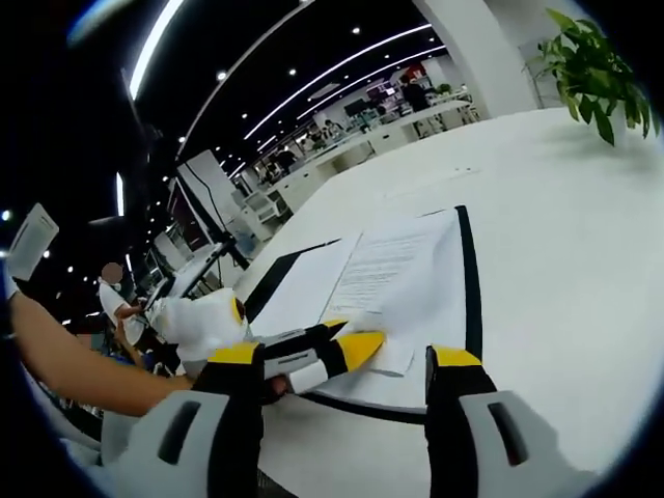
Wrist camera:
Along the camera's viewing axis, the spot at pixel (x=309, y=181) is 105.4 in out.
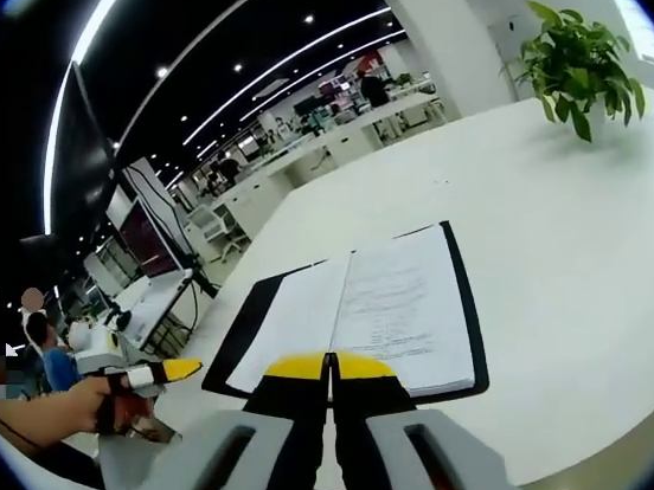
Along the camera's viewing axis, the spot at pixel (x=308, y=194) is 41.8 in out.
